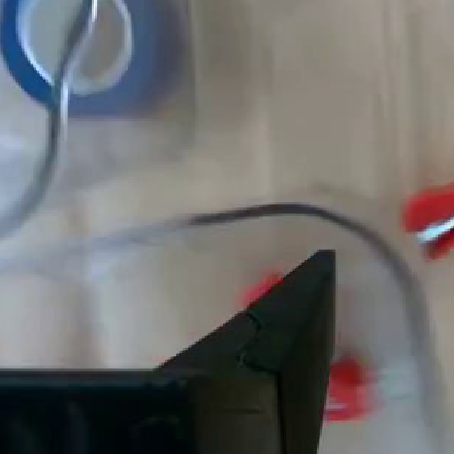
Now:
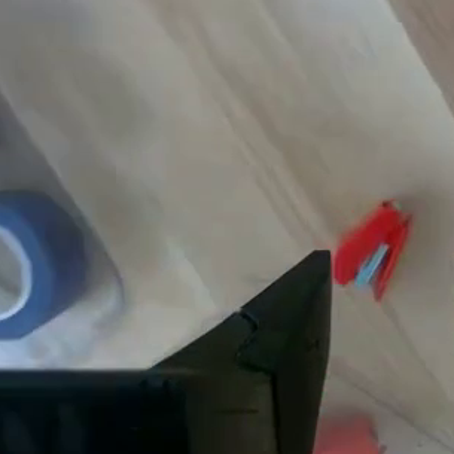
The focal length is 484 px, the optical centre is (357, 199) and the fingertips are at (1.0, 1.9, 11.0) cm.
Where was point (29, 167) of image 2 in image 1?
out of view
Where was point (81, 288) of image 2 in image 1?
[156, 103]
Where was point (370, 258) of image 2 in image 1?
[444, 221]
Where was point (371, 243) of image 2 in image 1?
[451, 208]
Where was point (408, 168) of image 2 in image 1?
out of view
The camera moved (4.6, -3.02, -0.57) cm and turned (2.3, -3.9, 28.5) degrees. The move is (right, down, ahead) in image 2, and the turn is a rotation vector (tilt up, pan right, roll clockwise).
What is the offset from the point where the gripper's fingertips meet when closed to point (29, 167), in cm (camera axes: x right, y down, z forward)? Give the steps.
In image 1: out of view, so can't triangulate
Estimated depth: about 21.7 cm
Right of the camera: about -14.9 cm
Down from the camera: about -1.5 cm
From the fingertips = (right, down, depth) - fingertips = (-14.9, -1.5, 21.7) - (1.0, 1.9, 11.0) = (-15.9, -3.4, 10.7) cm
Between the fingers? no
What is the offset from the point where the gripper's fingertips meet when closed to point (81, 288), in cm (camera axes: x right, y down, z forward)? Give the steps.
In image 1: (156, 103)
Lens distortion: small
With the camera's turn undone = (156, 103) rotated by (-2.3, 3.9, -28.5) degrees = (177, 221)
Shift in x = 177 - 81 = 96 px
Pixels from centre = 177 - 357 = -180 px
Depth = (focal length * move right - pixels from centre * move ahead) / shift = (484 * 4.6 - (-180) * (-0.57)) / 96 = (2226.4 - 102.6) / 96 = 2123.8 / 96 = 22.1 cm
Right of the camera = (x - centre x) * depth / focal length = (81 - 357) * 22.1 / 484 = -12.6 cm
Down from the camera = (y - centre y) * depth / focal length = (288 - 199) * 22.1 / 484 = 4.1 cm
From the fingertips = (right, down, depth) - fingertips = (-12.6, 4.1, 22.1) - (1.0, 1.9, 11.0) = (-13.6, 2.2, 11.1) cm
Between the fingers? no
